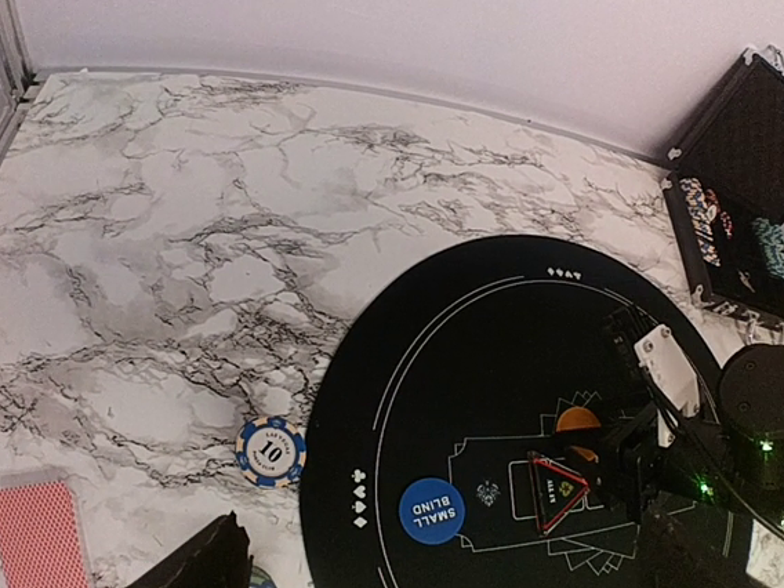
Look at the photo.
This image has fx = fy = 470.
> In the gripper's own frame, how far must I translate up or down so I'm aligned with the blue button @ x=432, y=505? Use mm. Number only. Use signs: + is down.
172
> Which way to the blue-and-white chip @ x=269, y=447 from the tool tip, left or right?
left
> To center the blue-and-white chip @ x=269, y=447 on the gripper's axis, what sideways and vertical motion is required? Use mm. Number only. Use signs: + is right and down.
[-95, 87]
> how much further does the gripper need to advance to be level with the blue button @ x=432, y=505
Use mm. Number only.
160
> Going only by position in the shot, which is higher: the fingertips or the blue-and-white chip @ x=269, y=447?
the blue-and-white chip @ x=269, y=447
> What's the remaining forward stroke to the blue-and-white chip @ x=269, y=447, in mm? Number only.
124
